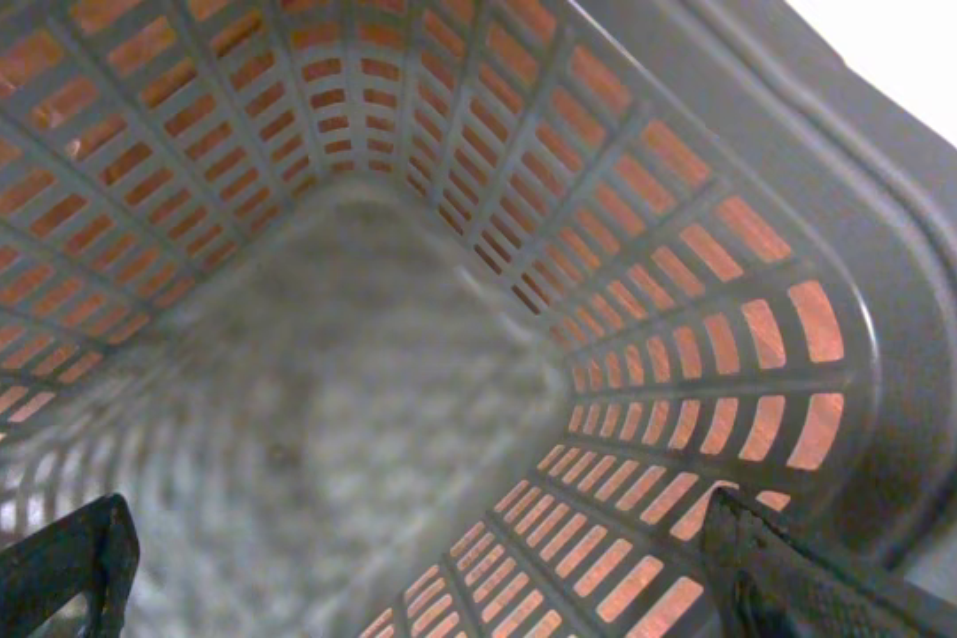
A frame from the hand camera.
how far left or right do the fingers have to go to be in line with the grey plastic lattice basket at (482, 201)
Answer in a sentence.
The left/right gap between the gripper fingers and the grey plastic lattice basket measures 3.4 cm right.
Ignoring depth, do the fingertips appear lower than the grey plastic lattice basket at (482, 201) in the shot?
Yes.
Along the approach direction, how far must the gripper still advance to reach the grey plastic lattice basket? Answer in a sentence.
Measured along the approach axis, the fingertips are short of the grey plastic lattice basket by 25.3 cm.
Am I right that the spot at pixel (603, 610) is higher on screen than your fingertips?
No.
